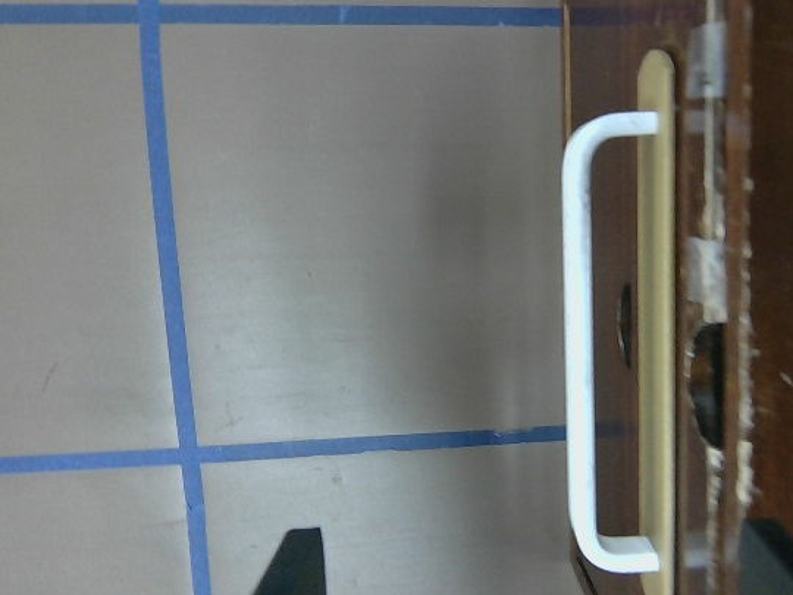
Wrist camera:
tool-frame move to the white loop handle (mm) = right: 42, down: 49, forward: 87
